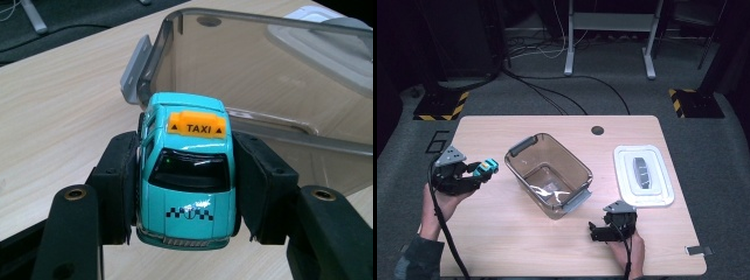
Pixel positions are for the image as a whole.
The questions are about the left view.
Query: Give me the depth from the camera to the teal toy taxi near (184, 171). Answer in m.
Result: About 0.089 m.
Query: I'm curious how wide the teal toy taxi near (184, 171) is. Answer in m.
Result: About 0.034 m.
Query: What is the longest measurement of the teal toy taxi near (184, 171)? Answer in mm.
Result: About 65 mm.
